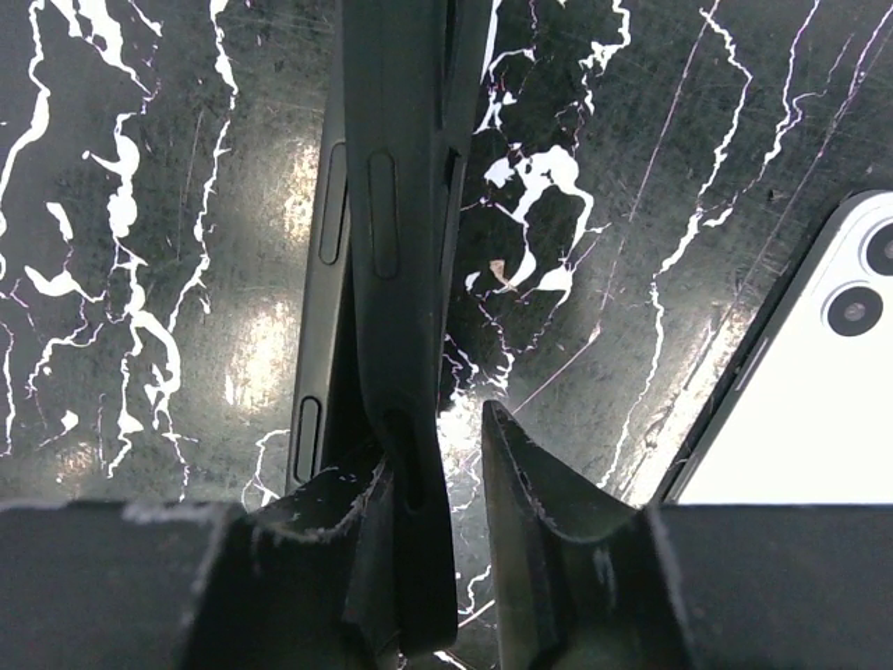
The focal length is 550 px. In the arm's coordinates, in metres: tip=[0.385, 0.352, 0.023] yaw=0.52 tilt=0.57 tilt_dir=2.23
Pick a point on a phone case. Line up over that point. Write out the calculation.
Phone case: pixel (798, 432)
Spot straight below the gripper: (445, 412)
Error right in the picture ≈ 0.102 m
Error up in the picture ≈ -0.011 m
Picture right, in the arm's axes = (cos(yaw), sin(yaw)) = (cos(0.52), sin(0.52)) = (0.868, 0.497)
Picture up, in the arm's axes = (-sin(yaw), cos(yaw)) = (-0.497, 0.868)
Move = error right * picture right + error up * picture up = 0.102 * (0.868, 0.497) + (-0.011) * (-0.497, 0.868) = (0.094, 0.041) m
New position = tip + move = (0.385, 0.352) + (0.094, 0.041) = (0.479, 0.393) m
Length of the move = sqrt(0.094^2 + 0.041^2) = 0.103 m
Already lined up (within 0.02 m)? 0.103 >= 0.02, so no
